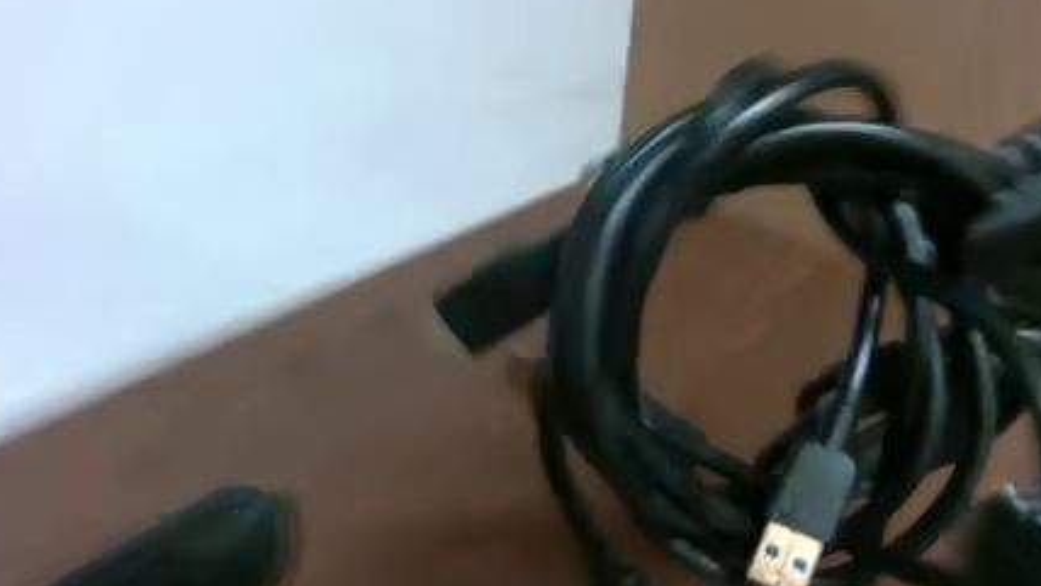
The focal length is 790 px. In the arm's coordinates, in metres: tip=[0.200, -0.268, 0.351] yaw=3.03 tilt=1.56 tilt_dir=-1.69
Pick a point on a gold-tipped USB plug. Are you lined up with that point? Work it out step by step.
Gold-tipped USB plug: pixel (786, 541)
Going straight down, the gripper lands: below the image
Offset right in the image ≈ 0.037 m
Offset up in the image ≈ 0.041 m
Image right, in the arm's axes = (cos(yaw), sin(yaw)) = (cos(3.03), sin(3.03)) = (-0.994, 0.111)
Image up, in the arm's axes = (-sin(yaw), cos(yaw)) = (-0.111, -0.994)
Move = offset right × image right + offset up × image up = 0.037 × (-0.994, 0.111) + 0.041 × (-0.111, -0.994) = (-0.041, -0.037) m
Goal = tip + move = (0.200, -0.268) + (-0.041, -0.037) = (0.159, -0.305) m
Length of the move = √((-0.041)² + (-0.037)²) = 0.055 m
Lined up (within 0.02 m)? 0.055 ≥ 0.02, so no
